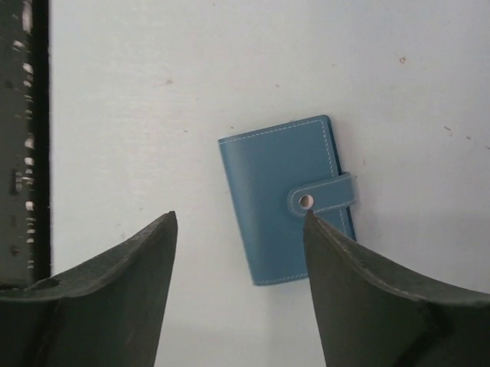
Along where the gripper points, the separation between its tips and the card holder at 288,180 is 0.058m.
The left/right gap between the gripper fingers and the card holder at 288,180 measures 0.032m to the right.
